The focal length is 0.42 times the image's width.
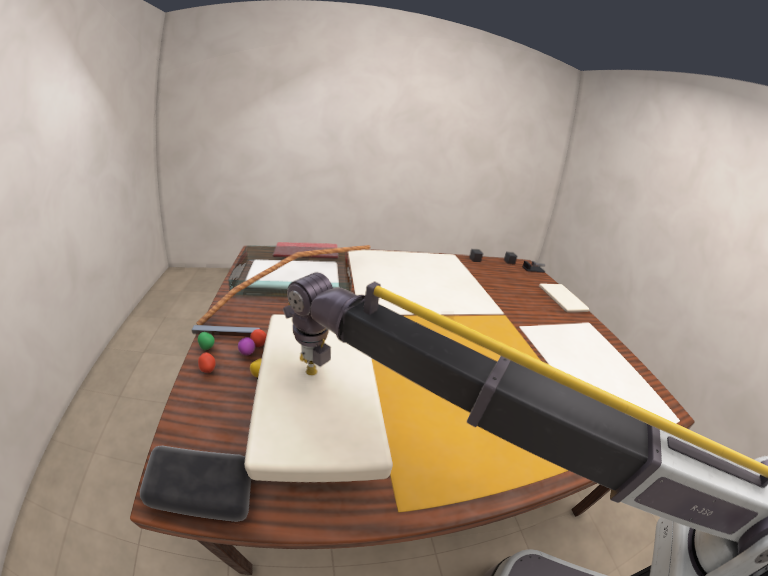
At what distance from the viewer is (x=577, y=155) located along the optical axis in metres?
2.586

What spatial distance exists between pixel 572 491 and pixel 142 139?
315.3 cm

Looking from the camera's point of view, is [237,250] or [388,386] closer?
[388,386]

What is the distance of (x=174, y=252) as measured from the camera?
2.593 meters

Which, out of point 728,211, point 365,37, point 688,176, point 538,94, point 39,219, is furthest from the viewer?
point 538,94

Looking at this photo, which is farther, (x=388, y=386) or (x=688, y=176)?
(x=688, y=176)

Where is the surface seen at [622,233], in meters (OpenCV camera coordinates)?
(1.987, -0.454, 2.132)

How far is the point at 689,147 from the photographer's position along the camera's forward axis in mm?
1367

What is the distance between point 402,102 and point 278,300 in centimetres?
206.9

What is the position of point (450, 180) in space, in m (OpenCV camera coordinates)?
(0.598, -0.966, 2.732)

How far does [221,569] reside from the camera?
749 millimetres

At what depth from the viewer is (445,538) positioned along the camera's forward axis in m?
1.008

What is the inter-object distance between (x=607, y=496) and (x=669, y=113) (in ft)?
8.559

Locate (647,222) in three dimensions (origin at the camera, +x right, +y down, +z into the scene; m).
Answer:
(2.044, -0.508, 1.863)

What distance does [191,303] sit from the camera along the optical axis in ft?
7.227

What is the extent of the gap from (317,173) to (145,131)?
1547 millimetres

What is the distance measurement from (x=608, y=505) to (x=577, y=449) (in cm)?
149.1

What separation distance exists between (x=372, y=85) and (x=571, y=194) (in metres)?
2.147

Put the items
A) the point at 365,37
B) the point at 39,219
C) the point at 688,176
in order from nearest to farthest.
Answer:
the point at 39,219, the point at 688,176, the point at 365,37

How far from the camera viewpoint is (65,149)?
101.8 cm

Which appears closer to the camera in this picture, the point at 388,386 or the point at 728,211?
the point at 388,386

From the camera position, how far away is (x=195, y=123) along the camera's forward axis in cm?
209.1

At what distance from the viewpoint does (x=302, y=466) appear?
0.450 metres
